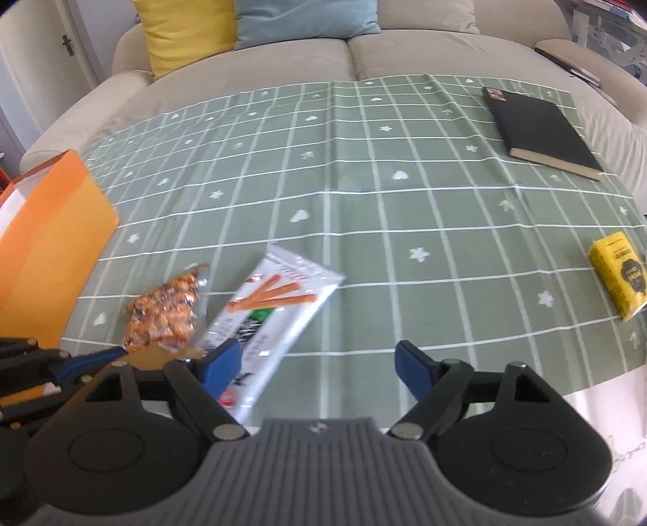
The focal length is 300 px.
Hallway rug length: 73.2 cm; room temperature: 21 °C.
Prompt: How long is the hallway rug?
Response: 73.2 cm

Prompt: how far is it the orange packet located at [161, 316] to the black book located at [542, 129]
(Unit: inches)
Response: 18.9in

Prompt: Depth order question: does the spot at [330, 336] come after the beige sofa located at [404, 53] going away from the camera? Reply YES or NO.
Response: NO

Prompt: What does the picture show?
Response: A gripper faces a table with a green checked cloth holding snack packets, a black book and an orange box-like object, with a beige sofa behind.

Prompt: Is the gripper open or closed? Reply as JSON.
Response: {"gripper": "open"}

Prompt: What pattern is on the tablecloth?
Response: It has a grid of white lines with small white hearts and flower- or star-like shapes.

